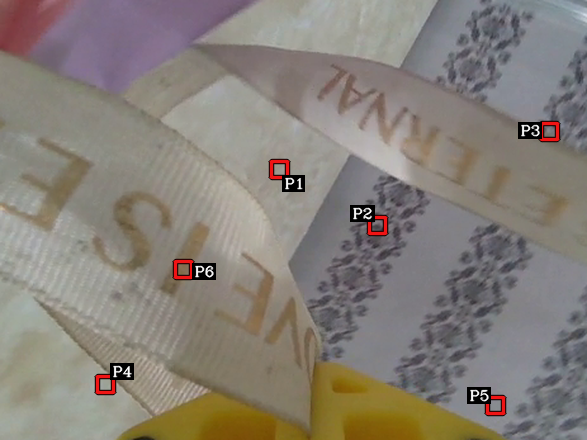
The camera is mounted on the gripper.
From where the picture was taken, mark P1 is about 43.9 centimeters away.
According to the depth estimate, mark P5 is 56.0 centimeters from the camera.
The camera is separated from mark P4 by 36.6 centimeters.
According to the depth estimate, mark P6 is 6.2 centimeters from the camera.
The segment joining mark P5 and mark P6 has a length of 59.0 centimeters.
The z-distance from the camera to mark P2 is 61.9 centimeters.
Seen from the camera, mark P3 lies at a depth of 57.5 centimeters.
